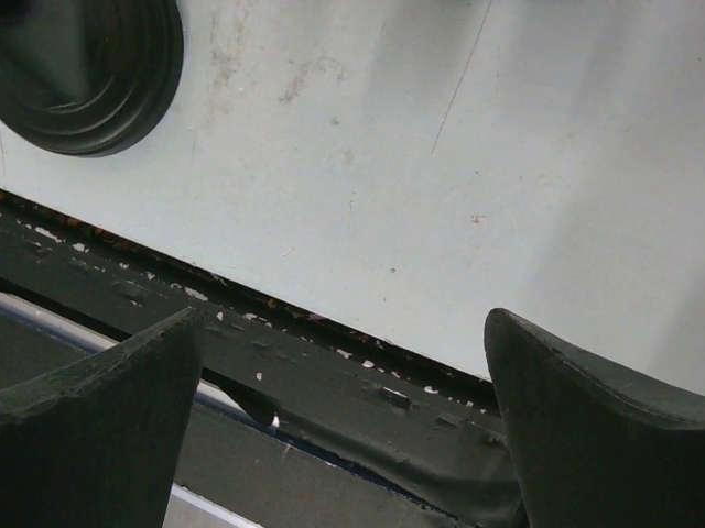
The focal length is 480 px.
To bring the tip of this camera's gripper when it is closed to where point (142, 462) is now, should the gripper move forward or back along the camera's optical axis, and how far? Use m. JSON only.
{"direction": "back", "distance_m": 0.044}

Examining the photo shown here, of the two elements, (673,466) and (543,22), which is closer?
(673,466)

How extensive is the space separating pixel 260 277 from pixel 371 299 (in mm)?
60

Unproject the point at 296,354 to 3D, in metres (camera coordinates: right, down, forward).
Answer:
(-0.029, 0.048, 0.248)

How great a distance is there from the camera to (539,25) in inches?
7.77

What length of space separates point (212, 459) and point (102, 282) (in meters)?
0.120

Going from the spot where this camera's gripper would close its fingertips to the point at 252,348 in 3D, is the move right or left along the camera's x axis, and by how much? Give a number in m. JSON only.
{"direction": "left", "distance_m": 0.051}

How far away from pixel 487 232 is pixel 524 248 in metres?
0.018

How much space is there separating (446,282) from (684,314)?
101 millimetres

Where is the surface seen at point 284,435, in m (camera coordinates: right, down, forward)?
(-0.037, 0.093, 0.257)

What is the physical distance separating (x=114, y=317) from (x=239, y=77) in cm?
15.4

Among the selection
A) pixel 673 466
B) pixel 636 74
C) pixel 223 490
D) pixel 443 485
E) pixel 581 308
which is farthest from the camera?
pixel 223 490

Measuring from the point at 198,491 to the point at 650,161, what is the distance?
28.8 cm

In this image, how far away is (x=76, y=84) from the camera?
0.243m

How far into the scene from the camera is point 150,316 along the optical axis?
0.876 ft

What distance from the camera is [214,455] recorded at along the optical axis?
268 millimetres

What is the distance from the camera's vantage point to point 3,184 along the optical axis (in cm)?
27.9

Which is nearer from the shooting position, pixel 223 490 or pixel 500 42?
pixel 500 42

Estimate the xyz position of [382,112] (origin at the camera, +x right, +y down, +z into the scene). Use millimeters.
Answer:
(14, -70, 219)

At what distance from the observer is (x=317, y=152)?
0.229m

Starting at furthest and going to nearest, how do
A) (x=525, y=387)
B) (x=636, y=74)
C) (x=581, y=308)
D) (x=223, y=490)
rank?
(x=223, y=490) > (x=581, y=308) > (x=636, y=74) > (x=525, y=387)

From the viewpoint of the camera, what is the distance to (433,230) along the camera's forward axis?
0.731ft

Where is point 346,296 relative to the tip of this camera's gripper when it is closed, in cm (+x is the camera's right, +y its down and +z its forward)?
(0.0, -0.2, 9.0)

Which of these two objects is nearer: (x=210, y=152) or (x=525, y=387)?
(x=525, y=387)

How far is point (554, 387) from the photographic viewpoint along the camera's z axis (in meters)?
0.101

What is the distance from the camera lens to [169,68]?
0.235 meters

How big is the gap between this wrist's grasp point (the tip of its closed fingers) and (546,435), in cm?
6.7
